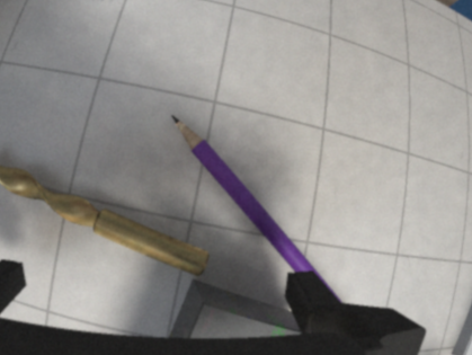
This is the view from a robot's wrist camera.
Question: Find how much deeper the spot at pixel (375, 18) is than the pen near (247, 202) in this image.
a) 1.8 cm
b) 8.5 cm
c) 0.8 cm
d) 3.9 cm
Answer: d

Question: What's the z-distance of the spot at pixel (219, 166) from the camera?
a) 15.3 cm
b) 46.6 cm
c) 26.7 cm
Answer: a

Question: Now find how far the pen near (247, 202) is from the spot at pixel (182, 167).
a) 6.9 cm
b) 4.8 cm
c) 3.4 cm
Answer: c

Question: Compute the depth of the spot at pixel (182, 167) in camera coordinates.
a) 15.8 cm
b) 25.6 cm
Answer: a

Question: Can you tell if the spot at pixel (310, 132) is more than 10 cm away from the camera?
a) Yes
b) No
Answer: a

Question: Find the depth of the spot at pixel (330, 64).
a) 9.5 cm
b) 34.7 cm
c) 18.1 cm
d) 4.9 cm
Answer: c

Question: Quick check: how far is the spot at pixel (310, 132) from the spot at pixel (219, 166)?
a) 3.5 cm
b) 2.3 cm
c) 5.4 cm
d) 8.3 cm
Answer: c

Question: please estimate depth for the spot at pixel (126, 28)
a) 15.9 cm
b) 4.9 cm
c) 2.7 cm
d) 8.8 cm
Answer: a

